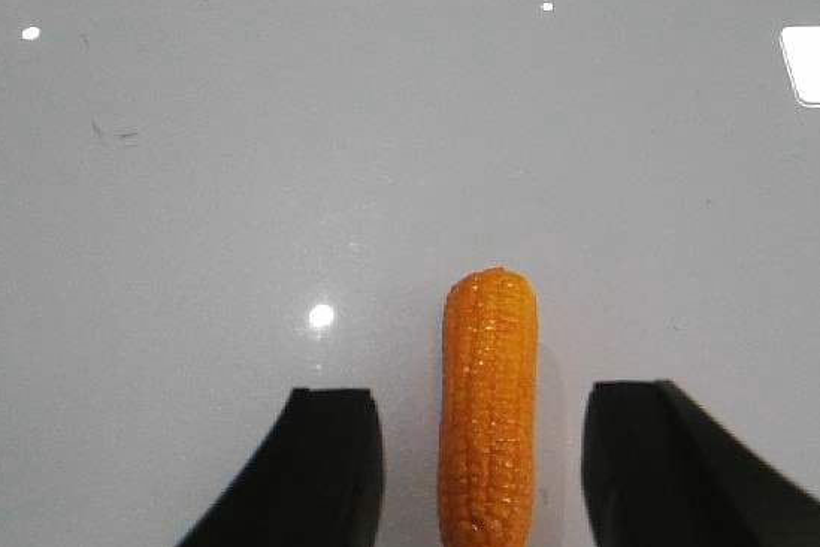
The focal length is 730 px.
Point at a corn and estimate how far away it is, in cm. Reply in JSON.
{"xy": [490, 328], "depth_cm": 31.9}
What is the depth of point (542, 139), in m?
0.442
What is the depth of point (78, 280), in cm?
39.7
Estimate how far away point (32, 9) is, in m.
0.541
